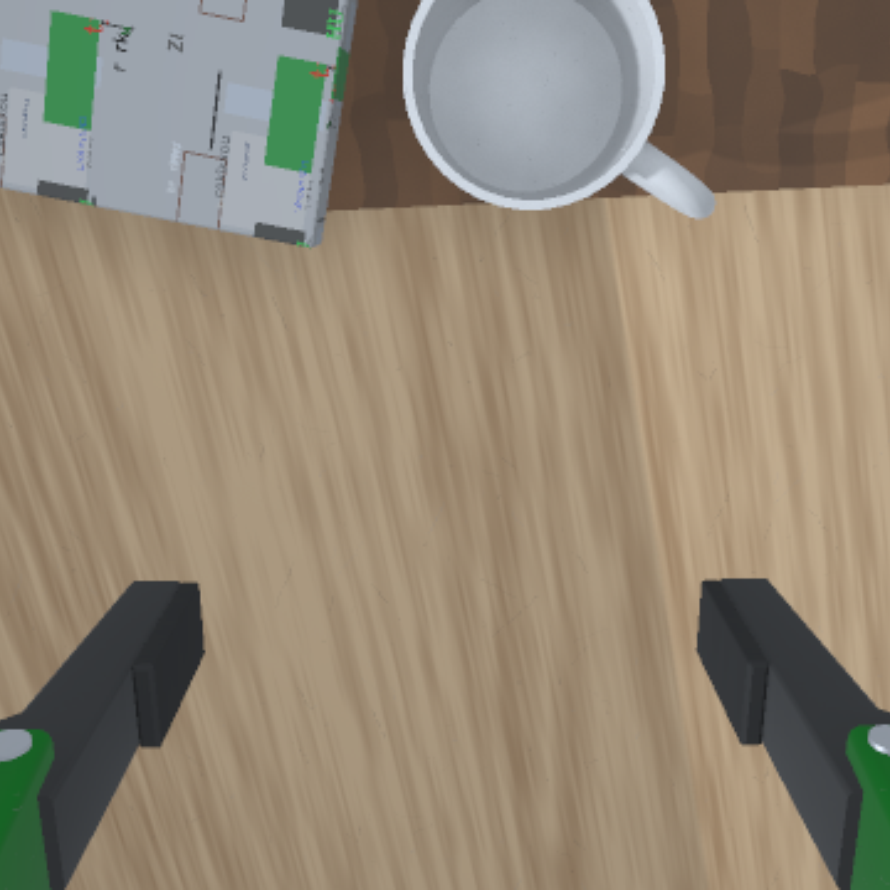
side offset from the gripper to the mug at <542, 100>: 0.035 m to the right
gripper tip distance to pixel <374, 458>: 0.302 m
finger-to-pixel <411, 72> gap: 0.221 m
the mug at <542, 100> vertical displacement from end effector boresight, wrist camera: 0.074 m up
